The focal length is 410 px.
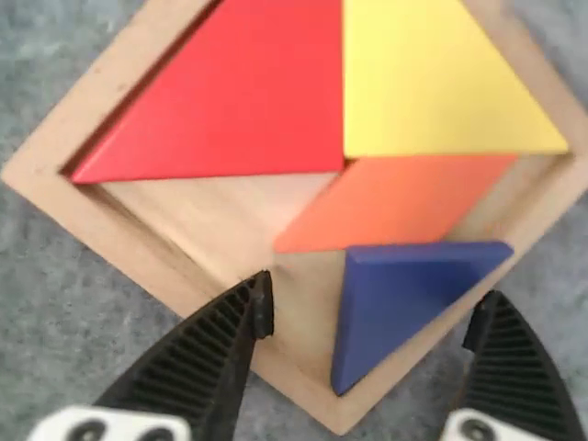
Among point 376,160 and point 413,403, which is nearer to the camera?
point 376,160

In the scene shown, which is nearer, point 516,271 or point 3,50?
point 3,50

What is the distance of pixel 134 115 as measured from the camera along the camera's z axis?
104 millimetres

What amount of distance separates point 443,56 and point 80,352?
13.3 centimetres

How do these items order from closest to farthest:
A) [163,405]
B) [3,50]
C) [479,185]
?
1. [163,405]
2. [3,50]
3. [479,185]

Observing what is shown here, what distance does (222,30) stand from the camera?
0.104m

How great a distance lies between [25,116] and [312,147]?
7.4 cm

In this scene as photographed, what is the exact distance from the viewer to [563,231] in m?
0.140

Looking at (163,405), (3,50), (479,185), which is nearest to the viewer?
(163,405)

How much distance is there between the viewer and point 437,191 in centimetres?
12.4

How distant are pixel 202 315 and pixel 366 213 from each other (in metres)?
0.054

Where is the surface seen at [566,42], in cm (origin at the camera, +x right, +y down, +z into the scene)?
(8.1, -5.5, 12.7)

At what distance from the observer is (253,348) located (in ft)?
0.383

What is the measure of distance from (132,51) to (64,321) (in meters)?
0.076

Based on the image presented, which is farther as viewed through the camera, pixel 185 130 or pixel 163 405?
pixel 185 130

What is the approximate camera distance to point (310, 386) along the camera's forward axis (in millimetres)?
128

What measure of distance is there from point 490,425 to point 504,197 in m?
0.081

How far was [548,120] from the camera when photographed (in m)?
0.125

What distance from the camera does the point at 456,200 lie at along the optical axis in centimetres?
12.6

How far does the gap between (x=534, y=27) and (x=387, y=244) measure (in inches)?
3.10

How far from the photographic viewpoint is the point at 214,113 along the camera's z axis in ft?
0.352

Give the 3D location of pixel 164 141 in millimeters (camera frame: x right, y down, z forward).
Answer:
(-35, -21, 107)

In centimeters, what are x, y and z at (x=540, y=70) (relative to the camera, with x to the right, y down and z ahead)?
(7.0, -4.4, 12.3)
